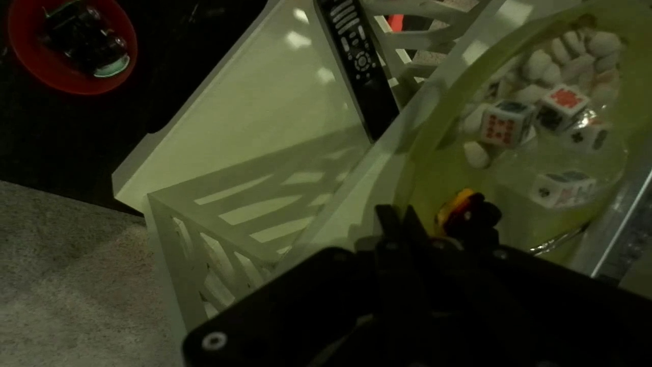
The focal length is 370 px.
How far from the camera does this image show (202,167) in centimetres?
50.2

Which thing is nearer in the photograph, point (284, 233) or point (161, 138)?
point (161, 138)

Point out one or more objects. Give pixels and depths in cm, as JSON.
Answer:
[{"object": "dice", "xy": [502, 130], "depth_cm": 16.7}, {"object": "red bowl", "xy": [30, 56], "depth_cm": 41.8}, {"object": "yellow plate", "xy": [433, 168], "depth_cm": 16.8}]

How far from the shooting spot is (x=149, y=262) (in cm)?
103.7

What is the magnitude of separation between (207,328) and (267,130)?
0.453 m

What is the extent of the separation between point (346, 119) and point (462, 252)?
1.531 feet

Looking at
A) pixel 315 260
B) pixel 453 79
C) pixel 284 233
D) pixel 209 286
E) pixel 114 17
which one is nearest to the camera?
pixel 315 260

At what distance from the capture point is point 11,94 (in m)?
0.445

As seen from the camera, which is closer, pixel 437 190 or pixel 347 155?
pixel 437 190

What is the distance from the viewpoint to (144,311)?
42.51 inches

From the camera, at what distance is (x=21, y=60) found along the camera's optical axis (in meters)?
0.413

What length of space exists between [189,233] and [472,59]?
373mm

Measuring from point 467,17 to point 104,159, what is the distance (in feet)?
1.591

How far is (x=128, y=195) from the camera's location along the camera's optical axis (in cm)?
47.3

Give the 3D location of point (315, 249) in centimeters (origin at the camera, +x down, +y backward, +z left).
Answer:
(4.0, -23.9, 0.8)

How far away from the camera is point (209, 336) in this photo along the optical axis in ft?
0.284

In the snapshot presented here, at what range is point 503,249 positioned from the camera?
0.121 meters

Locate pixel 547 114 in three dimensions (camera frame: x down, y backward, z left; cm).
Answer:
(-3.3, -17.0, -10.0)
